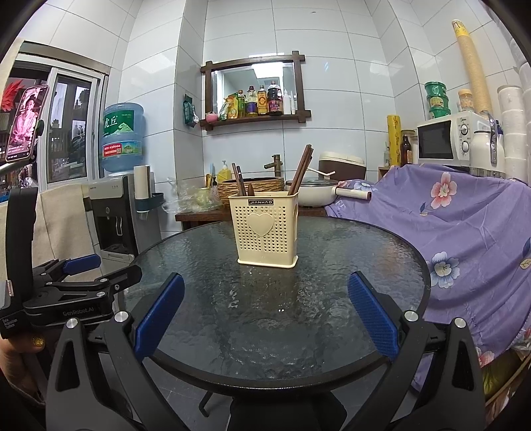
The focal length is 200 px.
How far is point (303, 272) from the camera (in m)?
0.405
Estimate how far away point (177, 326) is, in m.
0.252
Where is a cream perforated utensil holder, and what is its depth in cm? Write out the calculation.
Pixel: (265, 227)
Edges: (234, 229), (296, 229)
Size in pixels = 296 - 234 = 62 px
True size ≈ 13.4 cm
Depth = focal length × true size / size in pixels = 200 × 13.4 / 62 = 43.2 cm
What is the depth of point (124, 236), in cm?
89.0
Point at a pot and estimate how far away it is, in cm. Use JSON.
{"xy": [310, 194], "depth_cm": 96.3}
